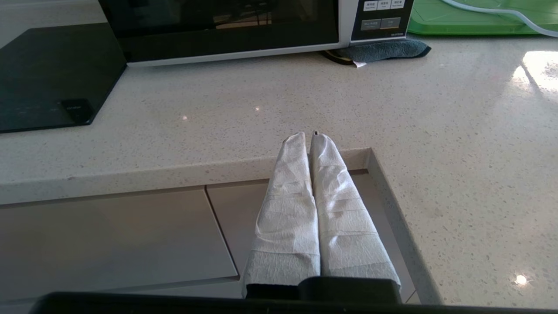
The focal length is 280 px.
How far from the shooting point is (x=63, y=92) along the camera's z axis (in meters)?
0.472

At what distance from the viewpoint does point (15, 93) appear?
47.4 centimetres

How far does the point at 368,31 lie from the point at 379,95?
0.452 ft

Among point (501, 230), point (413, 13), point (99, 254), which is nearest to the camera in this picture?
point (501, 230)

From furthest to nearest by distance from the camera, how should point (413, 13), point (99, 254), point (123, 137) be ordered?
point (413, 13) → point (99, 254) → point (123, 137)

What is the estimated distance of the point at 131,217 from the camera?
0.418 metres

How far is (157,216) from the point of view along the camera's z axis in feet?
1.397

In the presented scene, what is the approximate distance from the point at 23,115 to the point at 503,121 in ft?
2.298

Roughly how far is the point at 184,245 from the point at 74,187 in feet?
0.664

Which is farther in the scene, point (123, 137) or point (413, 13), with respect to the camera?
point (413, 13)

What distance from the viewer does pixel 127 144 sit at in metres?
0.378

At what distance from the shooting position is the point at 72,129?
0.408 meters

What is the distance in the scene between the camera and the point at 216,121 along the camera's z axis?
40.1 cm

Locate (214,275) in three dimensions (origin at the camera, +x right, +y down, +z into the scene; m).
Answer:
(-0.140, 0.249, 0.583)

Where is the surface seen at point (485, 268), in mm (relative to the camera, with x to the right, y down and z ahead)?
(176, 96, 236)

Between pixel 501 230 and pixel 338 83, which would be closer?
pixel 501 230

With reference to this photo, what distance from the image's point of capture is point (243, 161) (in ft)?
1.141

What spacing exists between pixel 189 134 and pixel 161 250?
234 mm

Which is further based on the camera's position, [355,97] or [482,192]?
[355,97]

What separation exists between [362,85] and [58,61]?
0.590 meters

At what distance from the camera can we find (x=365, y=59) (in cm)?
48.1

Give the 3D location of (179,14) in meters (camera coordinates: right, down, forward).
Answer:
(-0.158, -0.222, 0.432)

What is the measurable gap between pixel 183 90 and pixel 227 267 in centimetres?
36.0
